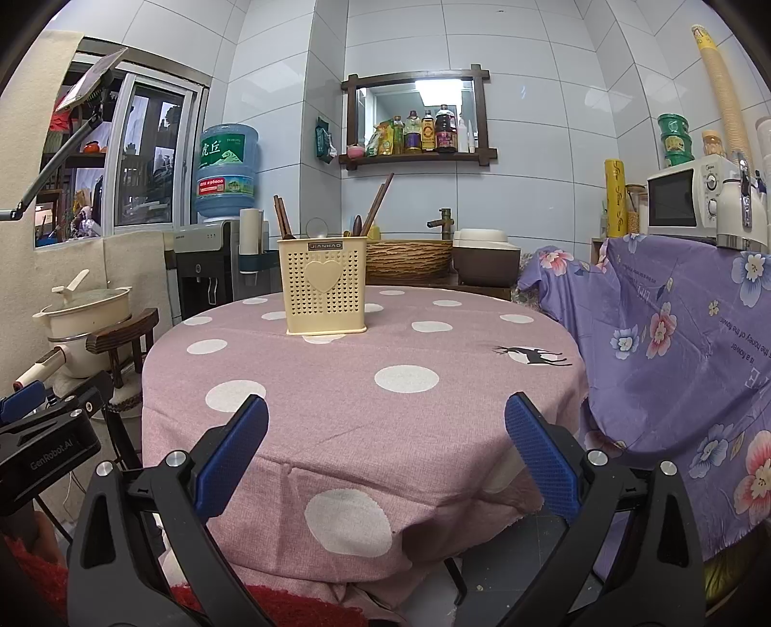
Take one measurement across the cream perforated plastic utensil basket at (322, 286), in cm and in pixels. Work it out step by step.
Actual span ~ 12.9 cm
Edge pixels: (282, 288), (364, 284)
Span in pixels = sqrt((364 - 282)**2 + (288 - 284)**2) = 82 px
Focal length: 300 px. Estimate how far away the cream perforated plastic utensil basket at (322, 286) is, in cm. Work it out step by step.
Depth = focal length * actual span / span in pixels = 300 * 12.9 / 82 = 47.2 cm
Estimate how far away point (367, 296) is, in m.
0.778
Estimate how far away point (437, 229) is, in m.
1.368
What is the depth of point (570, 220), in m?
1.187
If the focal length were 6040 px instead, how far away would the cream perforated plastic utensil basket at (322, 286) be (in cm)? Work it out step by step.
Depth = focal length * actual span / span in pixels = 6040 * 12.9 / 82 = 950.2 cm
